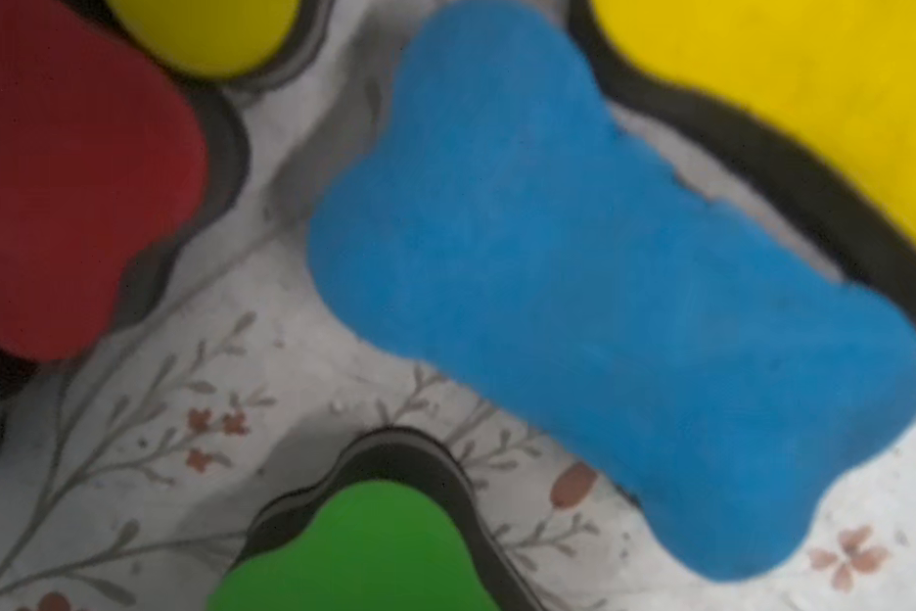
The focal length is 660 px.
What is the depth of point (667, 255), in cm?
7.2
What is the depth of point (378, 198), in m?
0.07
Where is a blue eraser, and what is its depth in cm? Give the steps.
Pixel: (519, 254)
Endpoints: (389, 124), (827, 487)
Size in pixels = sqrt((827 - 389)^2 + (487 - 124)^2) = 569 px
Real size: about 6.5 cm
Depth = focal length * real size / size in pixels = 660 * 6.5 / 569 = 7.5 cm
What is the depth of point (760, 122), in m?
0.07
